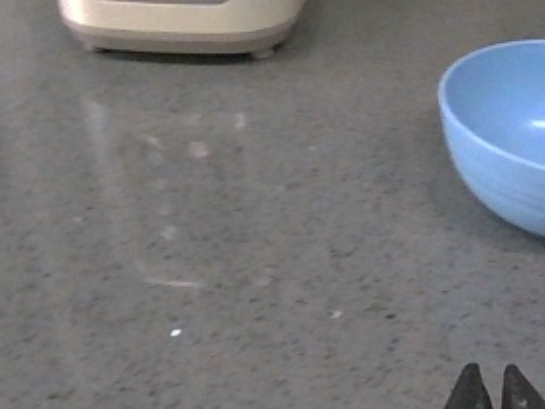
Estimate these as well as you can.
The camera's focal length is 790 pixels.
(1) Of the two, the point at (433,157) and the point at (275,64), which one is farther back? Tell me briefly.
Solution: I'd go with the point at (275,64).
(2) From where this photo was taken, how far away is the point at (336,273)? Tell me briefly.
Solution: It's 335 millimeters away.
(3) How far does the camera sit from the point at (393,328)? Tell me briefly.
Solution: The camera is 304 millimeters from the point at (393,328).
(4) Quick one: depth of the point at (403,281)? Tell me briefly.
Solution: The depth is 328 millimeters.
(5) Range to the point at (470,166)? Tell me briefly.
Solution: Roughly 324 millimeters from the viewpoint.
(6) Find the depth of the point at (28,360). Tell me briefly.
Solution: The depth is 305 millimeters.
(7) Not the pixel distance, the real one: how far is the point at (433,157) from the point at (275,64)? Tell me briefly.
Solution: Somewhere around 150 millimeters.
